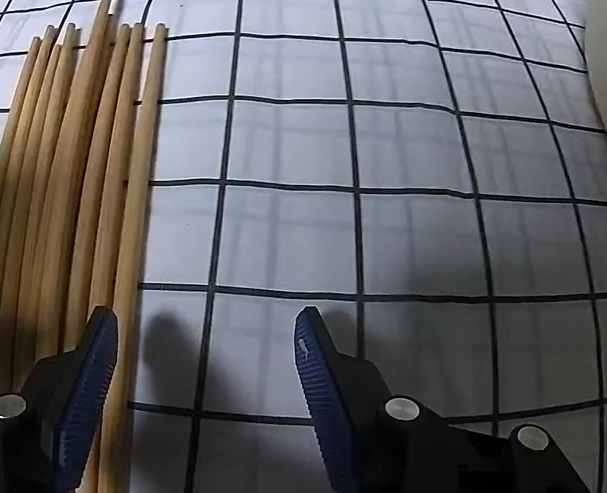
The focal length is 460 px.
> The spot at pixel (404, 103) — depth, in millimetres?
178 millimetres
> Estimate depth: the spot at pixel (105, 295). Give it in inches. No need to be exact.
5 inches
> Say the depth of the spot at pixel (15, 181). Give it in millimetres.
153 millimetres
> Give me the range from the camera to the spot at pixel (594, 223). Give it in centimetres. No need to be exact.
16 centimetres
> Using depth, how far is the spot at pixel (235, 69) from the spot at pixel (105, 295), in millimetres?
108 millimetres
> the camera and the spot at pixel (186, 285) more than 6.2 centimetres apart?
yes
